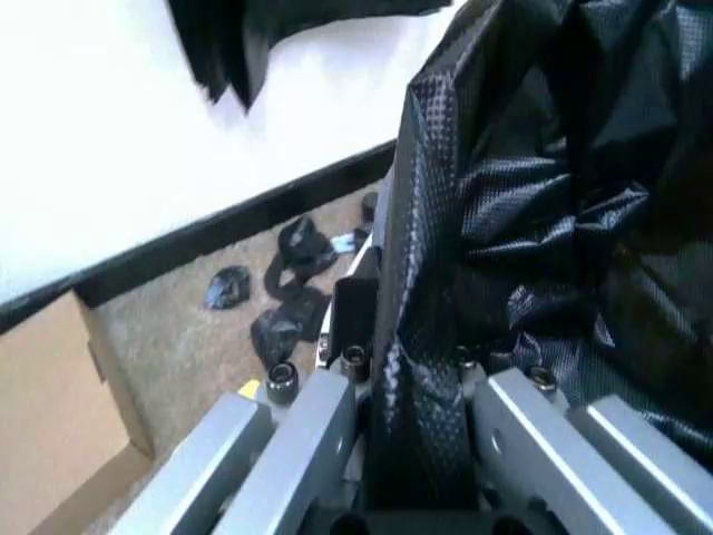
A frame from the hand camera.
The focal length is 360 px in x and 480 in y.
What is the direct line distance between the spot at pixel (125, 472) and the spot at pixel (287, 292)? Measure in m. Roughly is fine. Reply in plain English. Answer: The vector from the spot at pixel (125, 472) to the spot at pixel (287, 292) has a length of 0.24 metres.
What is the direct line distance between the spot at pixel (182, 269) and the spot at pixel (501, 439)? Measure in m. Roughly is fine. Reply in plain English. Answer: The vector from the spot at pixel (182, 269) to the spot at pixel (501, 439) has a length of 0.53 metres.
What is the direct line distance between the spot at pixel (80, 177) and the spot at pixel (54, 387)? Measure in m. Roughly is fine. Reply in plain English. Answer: The vector from the spot at pixel (80, 177) to the spot at pixel (54, 387) has a length of 0.18 metres.
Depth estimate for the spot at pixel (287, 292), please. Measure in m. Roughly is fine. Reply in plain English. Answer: The distance from the camera to the spot at pixel (287, 292) is 0.51 metres.
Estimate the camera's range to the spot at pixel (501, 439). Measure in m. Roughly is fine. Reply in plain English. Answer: The depth of the spot at pixel (501, 439) is 0.08 metres.
